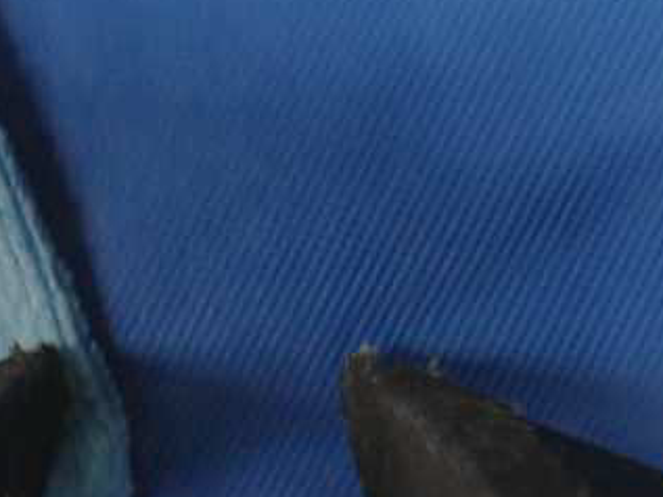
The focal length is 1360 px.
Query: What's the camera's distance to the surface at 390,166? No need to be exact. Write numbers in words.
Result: fifteen centimetres
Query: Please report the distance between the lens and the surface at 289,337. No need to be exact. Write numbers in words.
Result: fifteen centimetres
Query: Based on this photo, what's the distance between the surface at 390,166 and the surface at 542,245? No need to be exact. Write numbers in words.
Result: two centimetres
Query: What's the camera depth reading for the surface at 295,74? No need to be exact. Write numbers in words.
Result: fifteen centimetres
